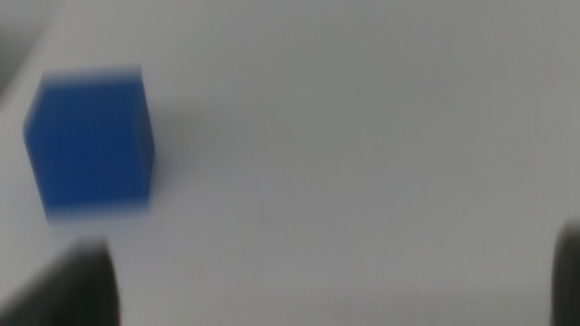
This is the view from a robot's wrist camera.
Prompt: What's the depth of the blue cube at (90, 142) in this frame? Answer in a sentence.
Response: The blue cube at (90, 142) sits about 365 mm away.

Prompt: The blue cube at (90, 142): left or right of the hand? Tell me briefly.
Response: Left.

